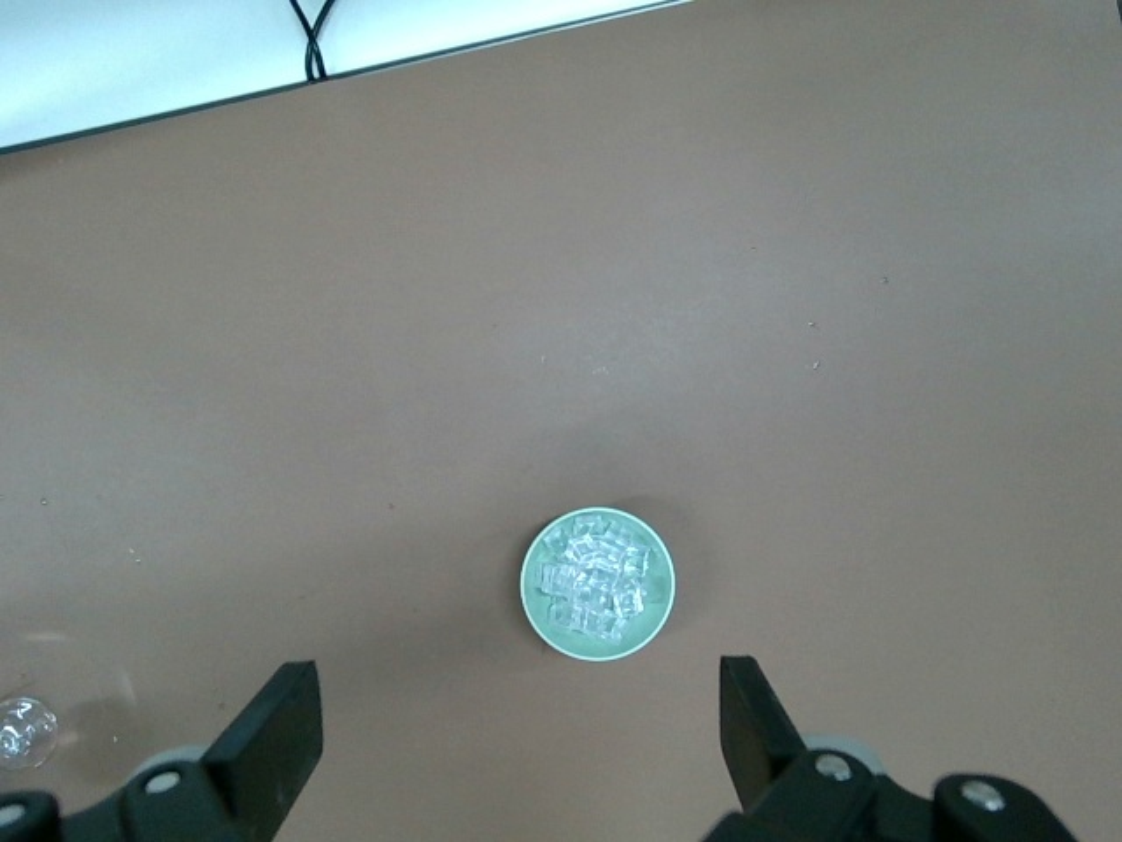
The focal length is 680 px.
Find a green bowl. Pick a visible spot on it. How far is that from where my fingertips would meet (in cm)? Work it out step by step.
Where the fingertips would meet: pixel (520, 670), depth ~ 16.4 cm
Green bowl: pixel (574, 644), depth ~ 59.5 cm
Ahead = object depth - fingertip depth = 59.5 - 16.4 = 43.1 cm
Right of the fingertips ~ 1.9 cm
Down from the fingertips ~ 13.4 cm
Distance = sqrt(ahead**2 + right**2 + down**2) = sqrt(43.1**2 + 1.9**2 + 13.4**2) = 45.2 cm
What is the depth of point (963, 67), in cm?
63.5
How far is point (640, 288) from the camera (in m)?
0.637
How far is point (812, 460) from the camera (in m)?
0.641
